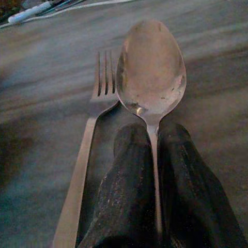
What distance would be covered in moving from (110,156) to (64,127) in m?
0.047

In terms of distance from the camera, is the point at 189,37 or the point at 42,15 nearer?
the point at 189,37

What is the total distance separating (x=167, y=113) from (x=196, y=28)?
105 millimetres

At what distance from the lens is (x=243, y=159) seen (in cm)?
8.8

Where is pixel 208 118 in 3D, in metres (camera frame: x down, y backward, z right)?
(-0.003, -0.108, 0.045)

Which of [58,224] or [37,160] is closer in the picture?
[58,224]

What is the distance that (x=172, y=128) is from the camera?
9.4 centimetres

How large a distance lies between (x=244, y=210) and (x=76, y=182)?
2.90 inches

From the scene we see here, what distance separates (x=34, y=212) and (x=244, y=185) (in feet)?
0.321

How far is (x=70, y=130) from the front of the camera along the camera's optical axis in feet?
0.453

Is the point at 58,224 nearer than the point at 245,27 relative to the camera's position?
Yes

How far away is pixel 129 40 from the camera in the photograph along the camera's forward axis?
115 millimetres

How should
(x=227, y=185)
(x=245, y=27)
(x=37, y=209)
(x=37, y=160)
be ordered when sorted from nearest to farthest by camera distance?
(x=227, y=185) → (x=37, y=209) → (x=37, y=160) → (x=245, y=27)

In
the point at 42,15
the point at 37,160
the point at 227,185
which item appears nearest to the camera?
the point at 227,185

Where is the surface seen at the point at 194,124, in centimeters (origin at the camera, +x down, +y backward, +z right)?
(0.0, -10.8, 3.7)

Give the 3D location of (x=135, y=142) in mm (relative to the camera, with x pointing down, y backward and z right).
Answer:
(7, -79, 4)

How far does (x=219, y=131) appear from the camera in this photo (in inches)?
3.97

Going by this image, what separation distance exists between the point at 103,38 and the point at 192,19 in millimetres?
91

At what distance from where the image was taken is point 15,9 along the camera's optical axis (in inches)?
16.44

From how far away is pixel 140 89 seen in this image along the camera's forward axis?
12.1 cm

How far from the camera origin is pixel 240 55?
5.24 inches

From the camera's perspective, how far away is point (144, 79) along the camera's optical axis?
0.121m

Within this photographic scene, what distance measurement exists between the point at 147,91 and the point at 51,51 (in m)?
0.164
